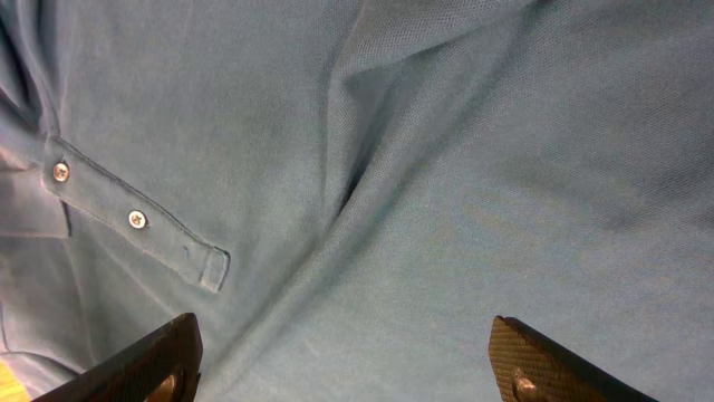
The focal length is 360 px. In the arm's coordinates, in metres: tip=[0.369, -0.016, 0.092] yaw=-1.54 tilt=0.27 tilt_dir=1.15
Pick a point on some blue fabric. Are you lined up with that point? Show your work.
Blue fabric: at (427, 162)
Spot straight below the gripper: (402, 208)
Gap right in the image ≈ 0.011 m
Gap up in the image ≈ 0.026 m
Image right, in the arm's axes = (cos(yaw), sin(yaw)) = (cos(-1.54), sin(-1.54)) = (0.031, -1.000)
Image up, in the arm's axes = (-sin(yaw), cos(yaw)) = (1.000, 0.031)
Move = gap right · image right + gap up · image up = 0.011 · (0.031, -1.000) + 0.026 · (1.000, 0.031) = (0.026, -0.010) m
New position = tip + move = (0.369, -0.016) + (0.026, -0.010) = (0.395, -0.026) m
Distance to move = √(0.026² + (-0.010)²) = 0.028 m
Lined up (within 0.02 m)? 0.028 ≥ 0.02, so no
